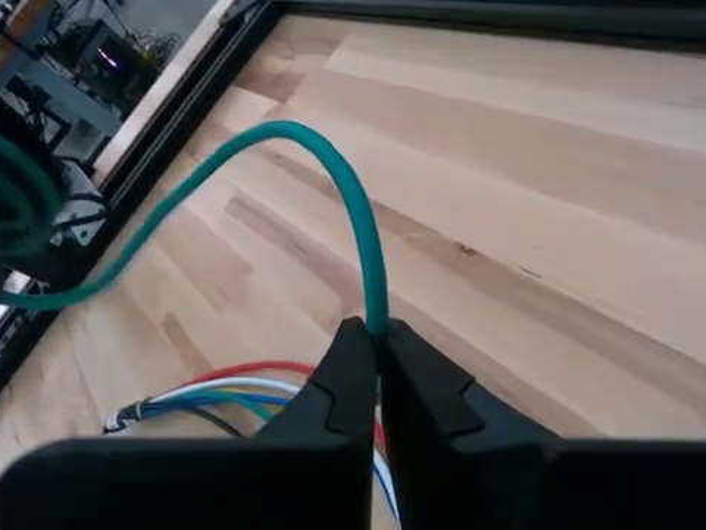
The point at (508, 75) sits 30.6 centimeters from the camera.
The distance separating the point at (106, 389) and the point at (558, 421) is roughly 35.0 centimeters.
Taking depth into account, the point at (108, 240) and the point at (40, 361) are 14.1 centimeters apart.
Taking depth into account, the point at (508, 75) and the point at (539, 68) are 1.9 centimeters apart.
Given the point at (108, 240) and the point at (406, 354), the farther one from the lens is the point at (108, 240).
The point at (106, 389) appears at a camera distance of 39.1 centimeters.
